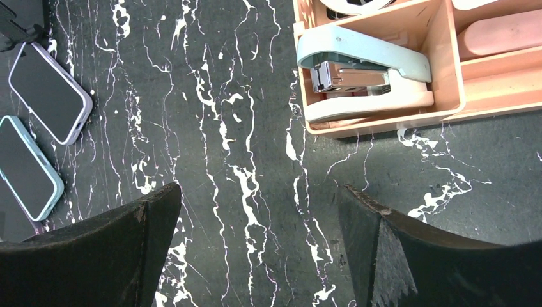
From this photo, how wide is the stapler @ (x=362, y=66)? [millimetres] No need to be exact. Somewhere near 46 mm.
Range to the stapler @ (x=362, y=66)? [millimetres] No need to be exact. Around 166 mm.
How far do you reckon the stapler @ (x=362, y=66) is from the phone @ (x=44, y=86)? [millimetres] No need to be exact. About 412 mm apart.
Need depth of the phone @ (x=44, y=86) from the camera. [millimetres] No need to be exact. It's about 366 mm away.
